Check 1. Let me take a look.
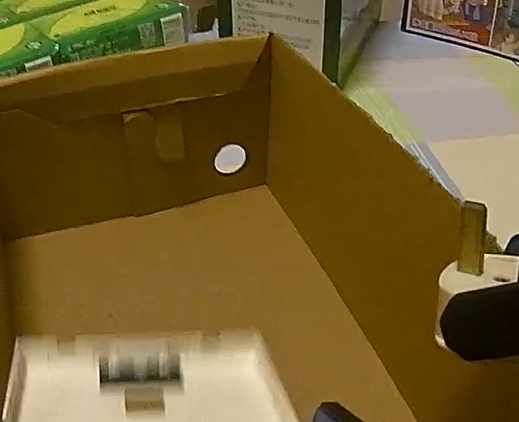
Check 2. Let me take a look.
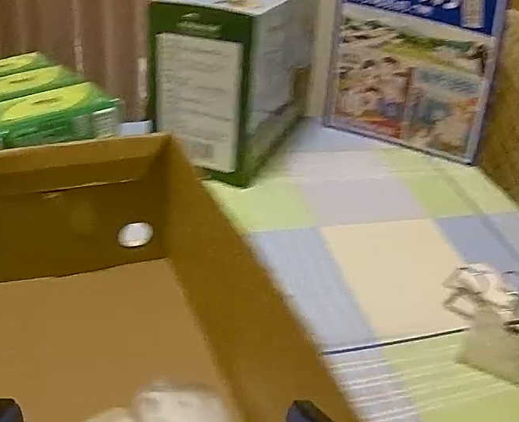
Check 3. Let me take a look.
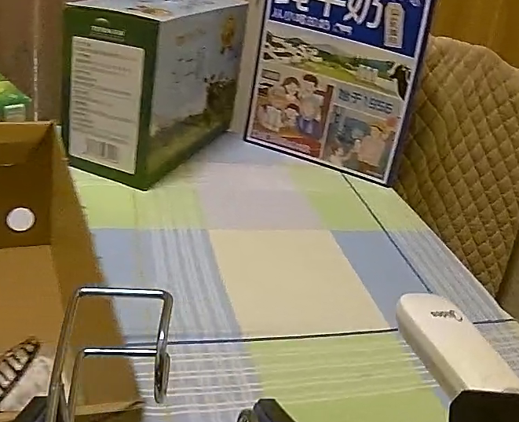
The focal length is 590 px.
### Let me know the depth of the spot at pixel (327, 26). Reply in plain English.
75.6 centimeters.

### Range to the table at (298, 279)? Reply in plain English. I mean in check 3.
57.4 centimeters or so.

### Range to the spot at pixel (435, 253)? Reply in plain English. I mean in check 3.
67.8 centimeters, roughly.

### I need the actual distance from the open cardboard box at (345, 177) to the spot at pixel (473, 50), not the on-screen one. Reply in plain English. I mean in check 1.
I get 47.9 centimeters.

